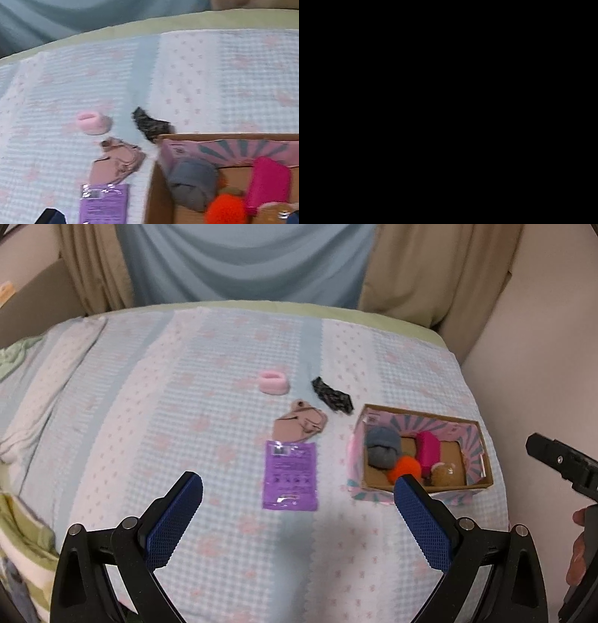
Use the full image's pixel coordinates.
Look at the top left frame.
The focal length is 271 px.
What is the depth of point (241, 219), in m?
0.383
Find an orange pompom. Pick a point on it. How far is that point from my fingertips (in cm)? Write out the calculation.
Where the fingertips would meet: at (174, 207), depth ~ 12.9 cm
Orange pompom: at (225, 214), depth ~ 38.7 cm
Forward = object depth - fingertip depth = 38.7 - 12.9 = 25.8 cm
Right of the fingertips ~ 7.8 cm
Down from the fingertips ~ 8.6 cm
Distance = sqrt(forward**2 + right**2 + down**2) = sqrt(25.8**2 + 7.8**2 + 8.6**2) = 28.3 cm
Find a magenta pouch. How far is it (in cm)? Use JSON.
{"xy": [268, 183], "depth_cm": 39.4}
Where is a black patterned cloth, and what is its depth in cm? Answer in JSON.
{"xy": [151, 123], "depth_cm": 54.2}
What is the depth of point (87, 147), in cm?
58.2
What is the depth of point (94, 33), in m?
0.869
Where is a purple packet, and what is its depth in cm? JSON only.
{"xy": [102, 216], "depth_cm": 47.2}
